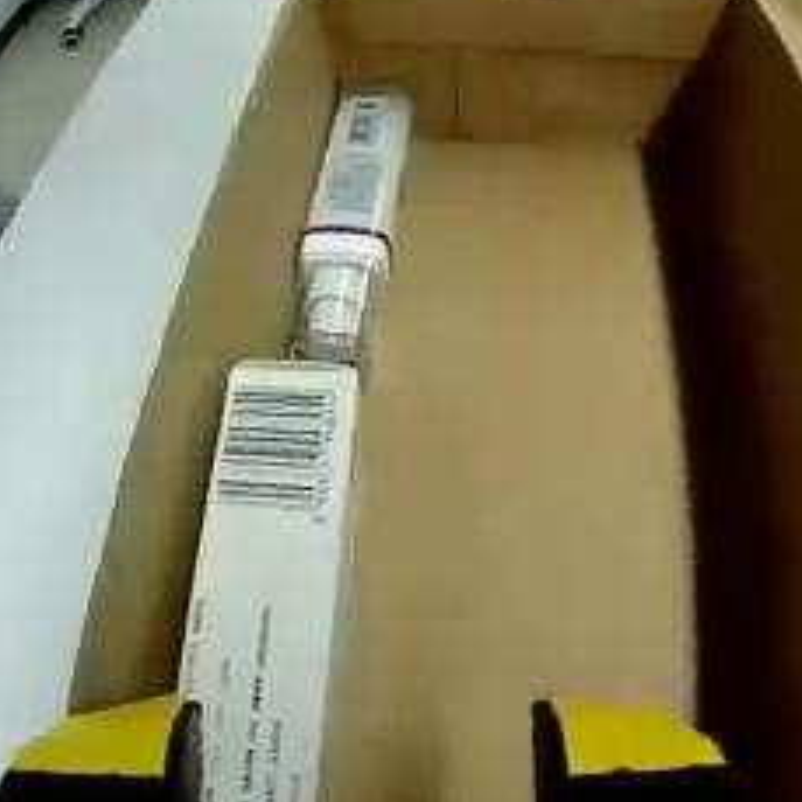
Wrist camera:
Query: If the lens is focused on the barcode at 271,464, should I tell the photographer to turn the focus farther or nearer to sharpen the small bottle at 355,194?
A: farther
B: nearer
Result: A
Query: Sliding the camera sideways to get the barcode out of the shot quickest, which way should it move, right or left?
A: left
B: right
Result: B
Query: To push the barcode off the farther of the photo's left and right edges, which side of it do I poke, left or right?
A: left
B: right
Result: A
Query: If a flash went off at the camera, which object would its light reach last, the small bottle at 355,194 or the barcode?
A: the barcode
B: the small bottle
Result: B
